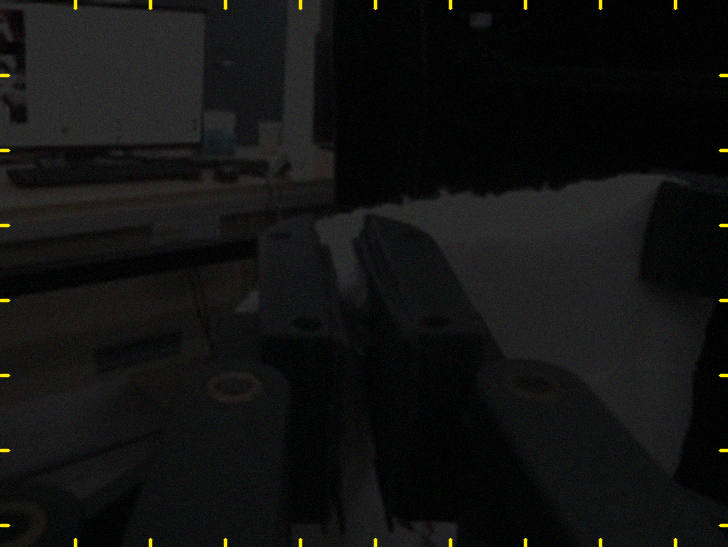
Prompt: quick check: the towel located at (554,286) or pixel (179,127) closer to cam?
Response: The towel located at (554,286)

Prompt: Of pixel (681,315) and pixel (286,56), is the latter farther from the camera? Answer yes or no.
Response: Yes

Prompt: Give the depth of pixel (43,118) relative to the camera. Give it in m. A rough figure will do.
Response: 1.6 metres

